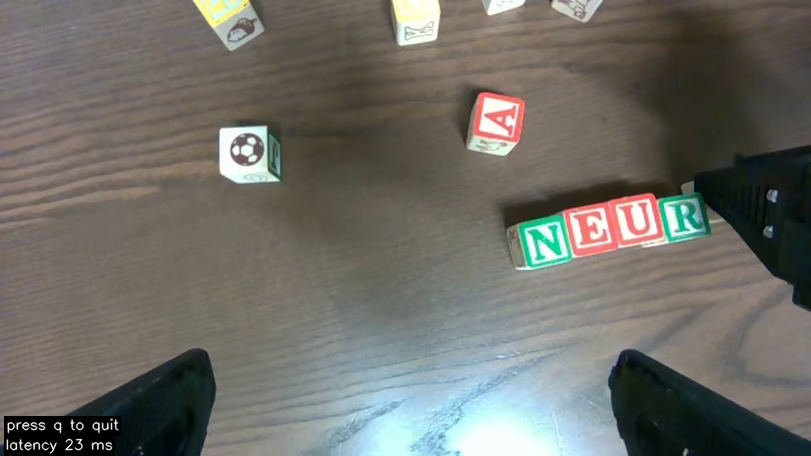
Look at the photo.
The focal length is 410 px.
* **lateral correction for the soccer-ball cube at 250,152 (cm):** left by 9.7
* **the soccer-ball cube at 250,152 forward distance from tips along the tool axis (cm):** 17.7
